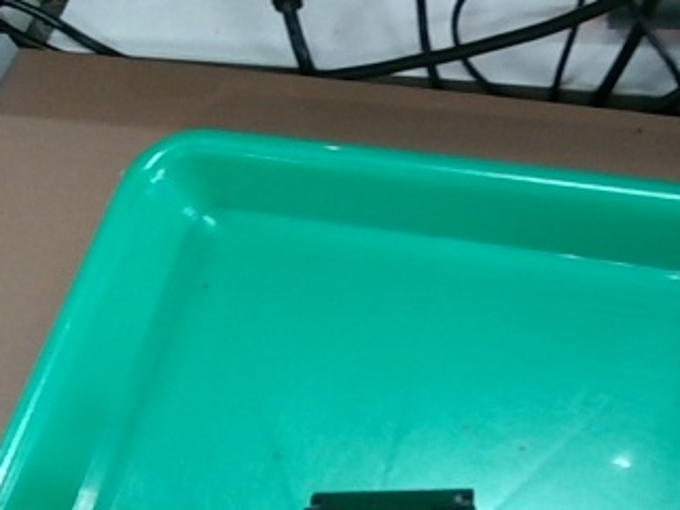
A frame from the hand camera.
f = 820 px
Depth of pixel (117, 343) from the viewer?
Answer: 307 millimetres
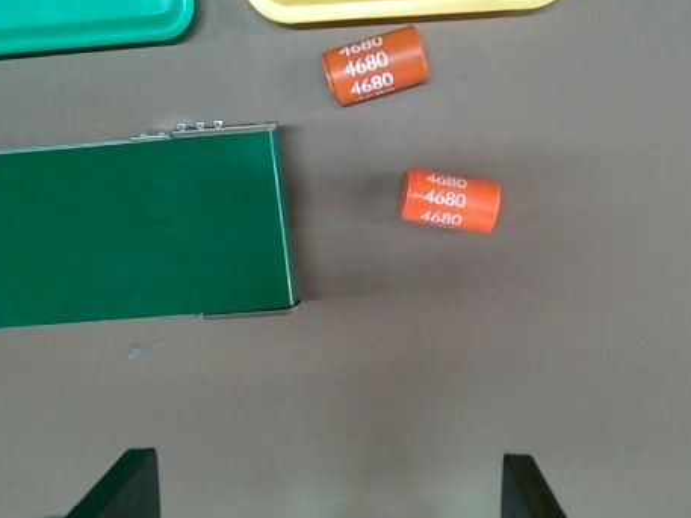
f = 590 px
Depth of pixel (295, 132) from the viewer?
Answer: 525 millimetres
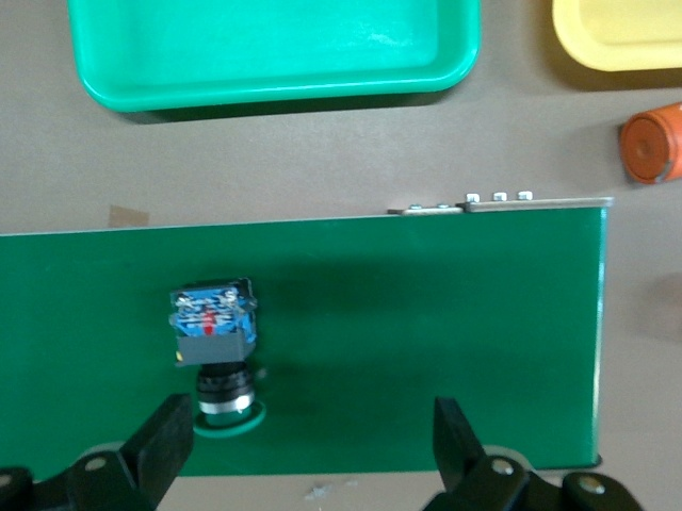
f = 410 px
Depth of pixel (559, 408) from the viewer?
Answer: 235 millimetres
